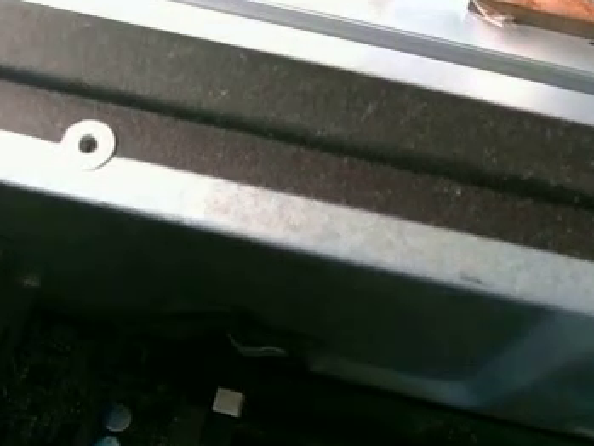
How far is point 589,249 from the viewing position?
0.060 metres

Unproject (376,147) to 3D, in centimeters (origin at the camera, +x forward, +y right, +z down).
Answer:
(6.3, 0.8, -0.7)

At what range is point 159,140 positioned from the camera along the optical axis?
66 millimetres

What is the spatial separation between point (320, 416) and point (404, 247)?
0.148m

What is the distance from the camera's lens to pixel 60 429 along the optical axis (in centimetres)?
20.1

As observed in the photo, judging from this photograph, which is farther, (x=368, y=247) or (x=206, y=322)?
(x=206, y=322)

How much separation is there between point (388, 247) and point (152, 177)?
2.3cm

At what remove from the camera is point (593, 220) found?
6.0 centimetres

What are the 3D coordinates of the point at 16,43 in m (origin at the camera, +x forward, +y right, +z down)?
(0.068, -0.027, -0.017)

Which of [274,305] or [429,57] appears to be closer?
[274,305]

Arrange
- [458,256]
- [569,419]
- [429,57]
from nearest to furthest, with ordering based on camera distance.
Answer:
[458,256]
[569,419]
[429,57]

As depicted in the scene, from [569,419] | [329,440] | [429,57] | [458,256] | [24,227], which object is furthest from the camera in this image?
[429,57]

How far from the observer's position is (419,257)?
0.060 metres

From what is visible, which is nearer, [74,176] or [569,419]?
[74,176]

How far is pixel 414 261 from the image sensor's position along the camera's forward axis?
60 mm

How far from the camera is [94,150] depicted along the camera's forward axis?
0.220 feet

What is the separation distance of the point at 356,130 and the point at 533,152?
17 millimetres

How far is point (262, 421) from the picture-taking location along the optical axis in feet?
0.646

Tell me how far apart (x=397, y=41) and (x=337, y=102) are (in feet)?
0.717

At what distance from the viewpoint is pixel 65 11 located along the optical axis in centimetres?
6.9

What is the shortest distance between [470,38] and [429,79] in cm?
2.6

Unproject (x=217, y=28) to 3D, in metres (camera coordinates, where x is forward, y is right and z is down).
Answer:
(0.277, -0.031, -0.077)

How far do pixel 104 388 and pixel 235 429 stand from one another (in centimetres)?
4.2
